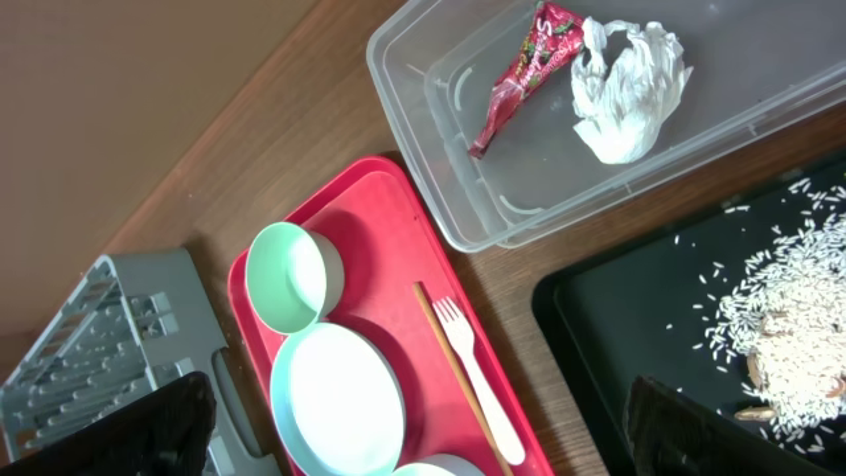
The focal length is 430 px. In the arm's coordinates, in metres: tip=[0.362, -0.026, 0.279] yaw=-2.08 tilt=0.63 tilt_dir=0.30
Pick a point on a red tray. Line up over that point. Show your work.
Red tray: at (362, 210)
Where the gripper would land: (586, 278)
Offset right in the image ≈ -0.225 m
Offset up in the image ≈ 0.060 m
Image right, in the arm's axes = (cos(yaw), sin(yaw)) = (cos(-2.08), sin(-2.08)) = (-0.487, -0.873)
Image up, in the arm's axes = (-sin(yaw), cos(yaw)) = (0.873, -0.487)
Move = offset right × image right + offset up × image up = -0.225 × (-0.487, -0.873) + 0.060 × (0.873, -0.487) = (0.162, 0.167) m
New position = tip + move = (0.362, -0.026) + (0.162, 0.167) = (0.524, 0.141) m
Distance to move = √(0.162² + 0.167²) = 0.233 m
Lined up before the move (within 0.02 m)? 0.233 ≥ 0.02, so no
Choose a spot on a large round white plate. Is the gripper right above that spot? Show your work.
Large round white plate: at (336, 396)
Where the gripper would land: (586, 278)
Offset right in the image ≈ -0.262 m
Offset up in the image ≈ -0.146 m
Image right, in the arm's axes = (cos(yaw), sin(yaw)) = (cos(-2.08), sin(-2.08)) = (-0.487, -0.873)
Image up, in the arm's axes = (-sin(yaw), cos(yaw)) = (0.873, -0.487)
Move = offset right × image right + offset up × image up = -0.262 × (-0.487, -0.873) + (-0.146) × (0.873, -0.487) = (0.000, 0.300) m
New position = tip + move = (0.362, -0.026) + (0.000, 0.300) = (0.362, 0.274) m
Distance to move = √(0.000² + 0.300²) = 0.300 m
Lined up (within 0.02 m)? 0.300 ≥ 0.02, so no
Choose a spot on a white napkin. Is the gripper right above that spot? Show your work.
White napkin: at (624, 105)
Where the gripper would land: (586, 278)
Offset right in the image ≈ 0.029 m
Offset up in the image ≈ 0.126 m
Image right, in the arm's axes = (cos(yaw), sin(yaw)) = (cos(-2.08), sin(-2.08)) = (-0.487, -0.873)
Image up, in the arm's axes = (-sin(yaw), cos(yaw)) = (0.873, -0.487)
Move = offset right × image right + offset up × image up = 0.029 × (-0.487, -0.873) + 0.126 × (0.873, -0.487) = (0.096, -0.087) m
New position = tip + move = (0.362, -0.026) + (0.096, -0.087) = (0.458, -0.113) m
Distance to move = √(0.096² + (-0.087)²) = 0.130 m
Lined up (within 0.02 m)? 0.130 ≥ 0.02, so no
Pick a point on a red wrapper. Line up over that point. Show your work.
Red wrapper: at (553, 40)
Where the gripper would land: (586, 278)
Offset right in the image ≈ -0.023 m
Offset up in the image ≈ 0.191 m
Image right, in the arm's axes = (cos(yaw), sin(yaw)) = (cos(-2.08), sin(-2.08)) = (-0.487, -0.873)
Image up, in the arm's axes = (-sin(yaw), cos(yaw)) = (0.873, -0.487)
Move = offset right × image right + offset up × image up = -0.023 × (-0.487, -0.873) + 0.191 × (0.873, -0.487) = (0.178, -0.073) m
New position = tip + move = (0.362, -0.026) + (0.178, -0.073) = (0.540, -0.099) m
Distance to move = √(0.178² + (-0.073)²) = 0.192 m
Lined up before the move (within 0.02 m)? 0.192 ≥ 0.02, so no
